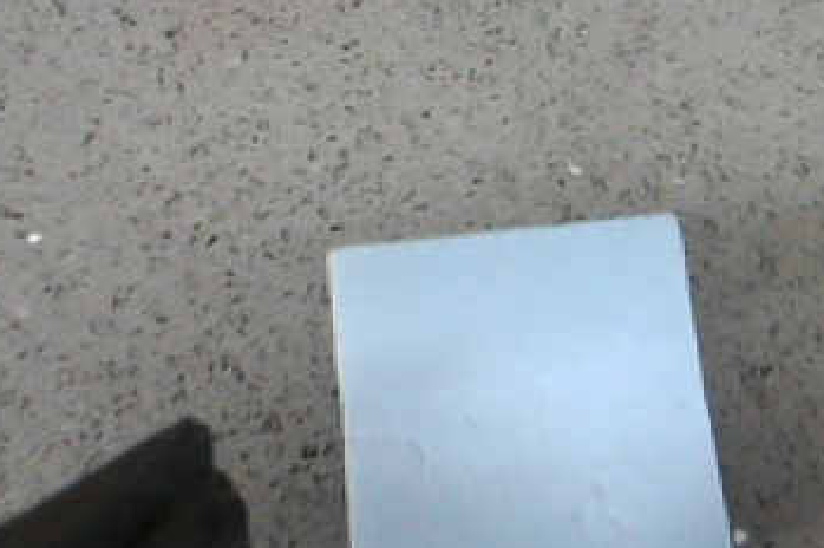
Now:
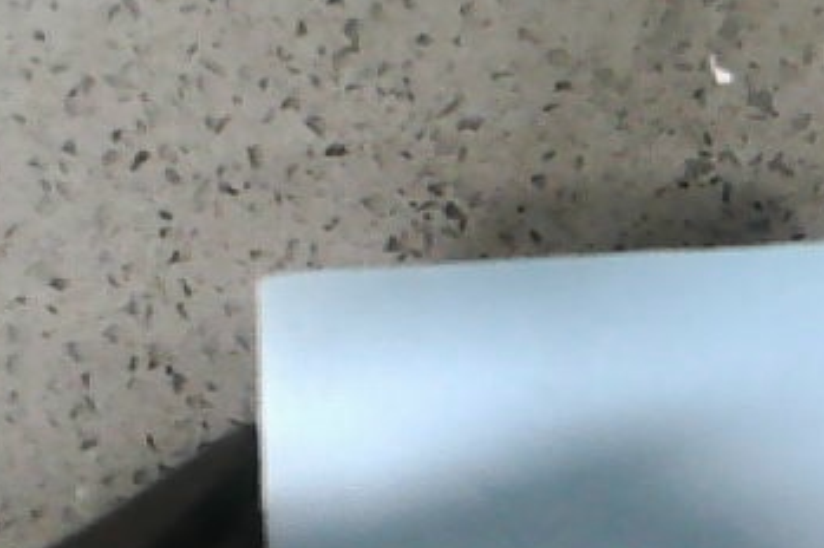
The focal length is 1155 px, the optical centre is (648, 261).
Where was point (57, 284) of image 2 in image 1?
[162, 320]
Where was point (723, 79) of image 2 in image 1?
[575, 171]
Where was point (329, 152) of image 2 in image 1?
[332, 229]
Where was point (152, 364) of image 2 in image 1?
[224, 365]
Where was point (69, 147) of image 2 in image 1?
[167, 235]
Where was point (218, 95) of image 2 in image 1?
[261, 198]
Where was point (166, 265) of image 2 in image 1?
[231, 304]
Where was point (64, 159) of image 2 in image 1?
[164, 243]
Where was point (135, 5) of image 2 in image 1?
[206, 147]
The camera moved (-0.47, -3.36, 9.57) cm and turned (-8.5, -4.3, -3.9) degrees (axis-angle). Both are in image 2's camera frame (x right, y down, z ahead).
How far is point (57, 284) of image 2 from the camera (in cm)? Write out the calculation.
In image 1: (162, 320)
Lens distortion: small
Corrected for the turn = (162, 320) rotated by (8.5, 4.3, 3.9) degrees = (262, 119)
Disparity in x = 262 - 57 = 205 px
Pixels from centre = 262 - 648 = -386 px
Depth = (focal length * move right - pixels from centre * move ahead) / disparity = (1155 * (-0.47) - (-386) * 9.57) / 205 = (-542.85 - (-3694.02)) / 205 = 3151.17 / 205 = 15.4 cm
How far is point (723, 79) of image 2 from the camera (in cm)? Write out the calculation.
In image 1: (575, 171)
Lens distortion: small
Corrected for the turn = (575, 171) rotated by (8.5, 4.3, 3.9) degrees = (674, -6)
Disparity in y = -6 - 79 = -85 px
Pixels from centre = -6 - 261 = -267 px
Depth = (focal length * move down - pixels from centre * move ahead) / disparity = (1155 * (-3.36) - (-267) * 9.57) / (-85) = (-3880.8 - (-2555.19)) / (-85) = -1325.61 / (-85) = 15.6 cm
